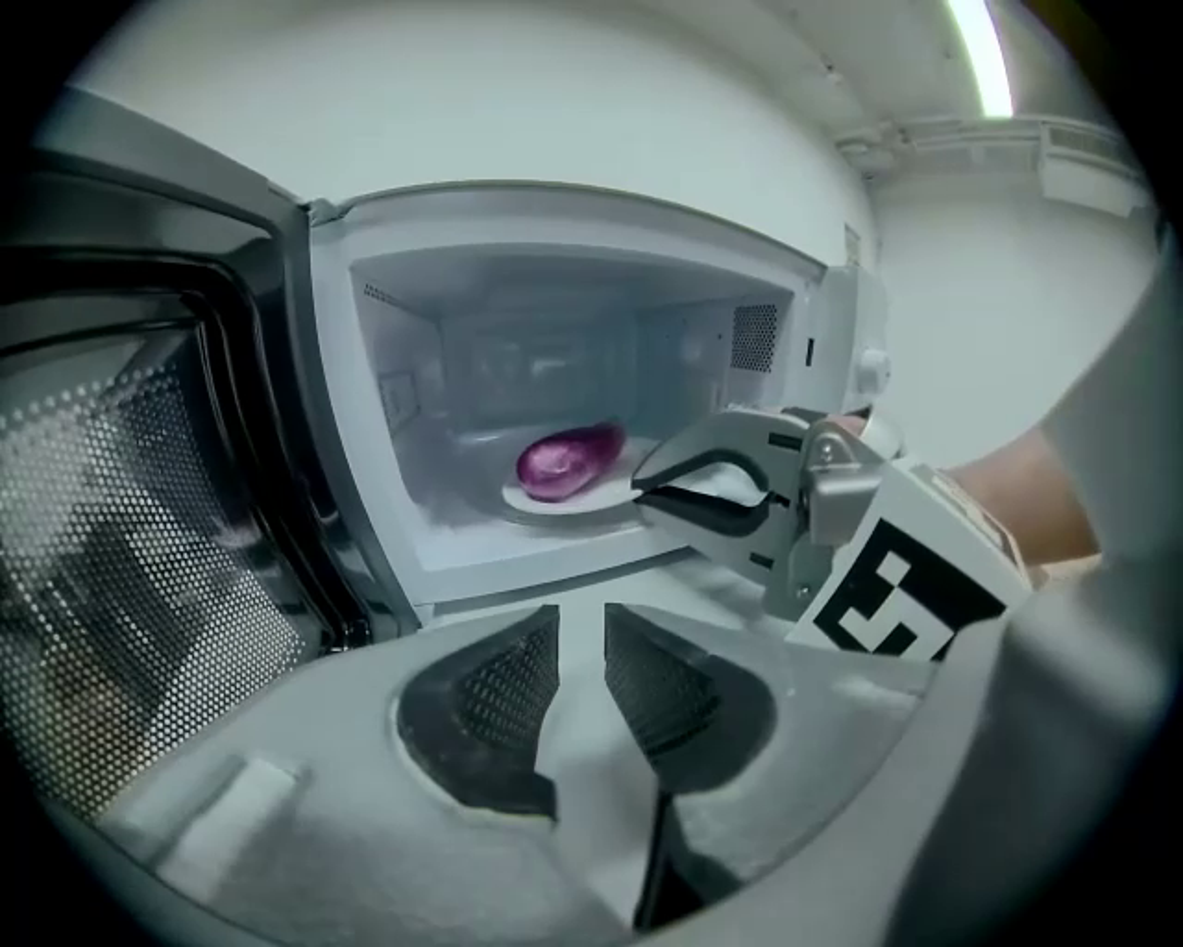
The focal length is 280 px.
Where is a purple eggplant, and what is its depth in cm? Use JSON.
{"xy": [564, 461], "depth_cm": 19.1}
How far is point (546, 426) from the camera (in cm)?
42.1
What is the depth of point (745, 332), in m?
0.216
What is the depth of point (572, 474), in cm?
19.1
